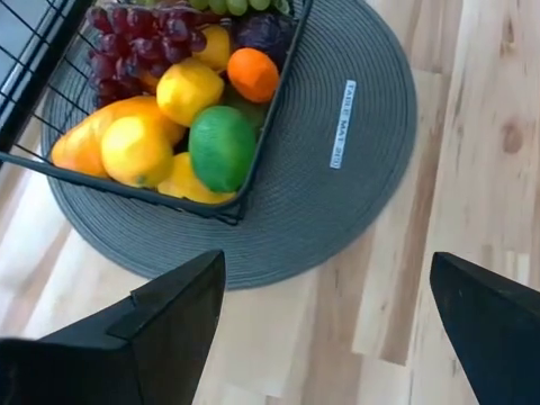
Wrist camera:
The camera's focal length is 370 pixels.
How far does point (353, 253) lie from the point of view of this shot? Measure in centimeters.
30.5 cm.
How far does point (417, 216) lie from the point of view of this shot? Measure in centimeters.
30.8 cm.
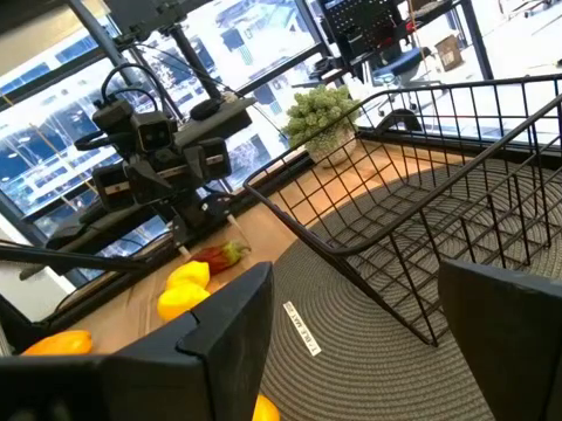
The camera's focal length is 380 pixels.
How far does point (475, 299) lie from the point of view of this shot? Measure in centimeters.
8.0 cm.
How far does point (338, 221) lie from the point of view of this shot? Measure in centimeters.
53.4 cm.
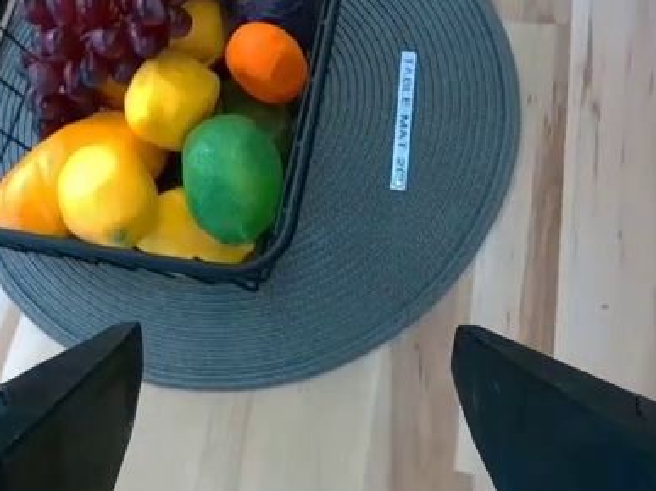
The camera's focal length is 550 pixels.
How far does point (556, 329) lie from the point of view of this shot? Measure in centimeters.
30.7 cm.
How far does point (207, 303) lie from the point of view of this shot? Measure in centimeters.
31.6 cm.
